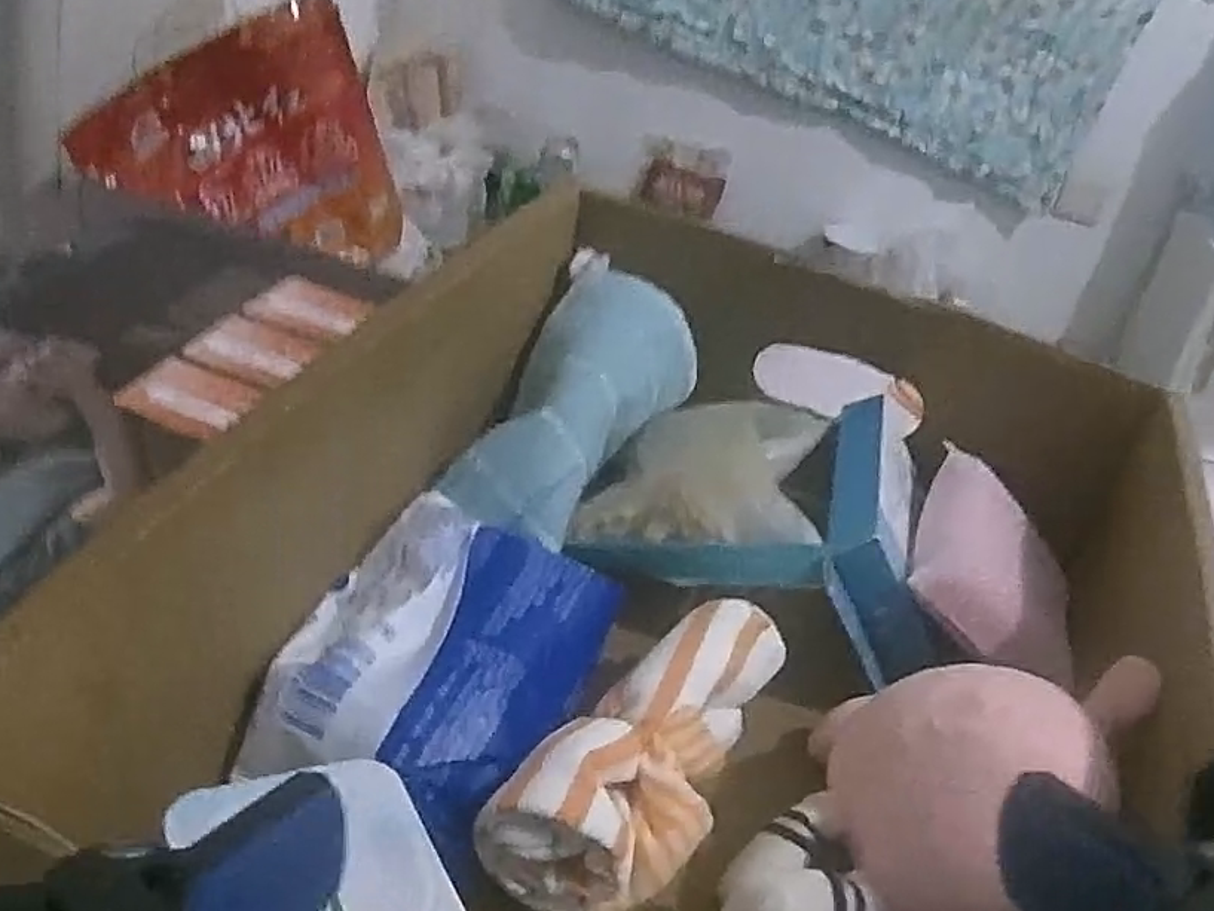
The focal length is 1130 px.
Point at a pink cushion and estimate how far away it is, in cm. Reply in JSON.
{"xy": [990, 571], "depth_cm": 40.5}
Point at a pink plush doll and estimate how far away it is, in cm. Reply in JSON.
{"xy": [960, 764], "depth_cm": 30.9}
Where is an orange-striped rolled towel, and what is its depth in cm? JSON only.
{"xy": [633, 764], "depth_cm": 31.6}
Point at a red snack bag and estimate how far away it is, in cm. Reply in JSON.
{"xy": [247, 140], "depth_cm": 130.9}
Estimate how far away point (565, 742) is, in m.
0.31
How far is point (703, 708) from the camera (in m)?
0.35
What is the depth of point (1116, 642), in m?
0.38
